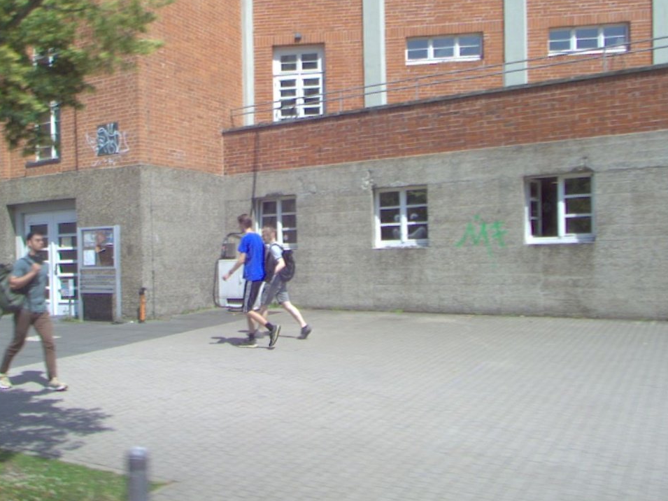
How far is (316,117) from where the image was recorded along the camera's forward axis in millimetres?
15004

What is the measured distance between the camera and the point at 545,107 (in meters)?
13.0

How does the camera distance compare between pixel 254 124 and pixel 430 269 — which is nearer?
pixel 430 269

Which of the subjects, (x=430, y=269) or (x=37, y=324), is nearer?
(x=37, y=324)

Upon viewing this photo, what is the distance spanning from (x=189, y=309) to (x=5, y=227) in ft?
16.2

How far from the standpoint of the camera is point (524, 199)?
43.5 ft

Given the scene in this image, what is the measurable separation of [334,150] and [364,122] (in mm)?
846

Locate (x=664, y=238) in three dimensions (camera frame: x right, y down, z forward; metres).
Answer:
(5.39, -0.18, 12.23)

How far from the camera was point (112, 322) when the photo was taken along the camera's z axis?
43.0ft

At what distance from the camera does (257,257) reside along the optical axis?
9711mm

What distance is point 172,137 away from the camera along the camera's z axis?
14.4 meters

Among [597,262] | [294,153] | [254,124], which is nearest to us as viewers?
[597,262]

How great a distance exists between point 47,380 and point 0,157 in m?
9.81

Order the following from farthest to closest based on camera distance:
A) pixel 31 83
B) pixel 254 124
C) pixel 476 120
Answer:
pixel 254 124, pixel 476 120, pixel 31 83

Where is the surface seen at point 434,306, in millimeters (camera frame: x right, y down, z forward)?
(1940, 1058, 13890)

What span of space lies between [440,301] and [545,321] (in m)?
2.14

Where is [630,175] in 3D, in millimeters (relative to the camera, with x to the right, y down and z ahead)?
(4939, -1212, 12480)

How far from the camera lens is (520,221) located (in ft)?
43.4

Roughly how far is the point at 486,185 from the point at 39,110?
10.7 metres

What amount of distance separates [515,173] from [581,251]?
1769 millimetres

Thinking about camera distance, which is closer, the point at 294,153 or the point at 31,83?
the point at 31,83

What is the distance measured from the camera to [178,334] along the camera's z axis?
1125 centimetres

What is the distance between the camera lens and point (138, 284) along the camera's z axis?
13523 millimetres
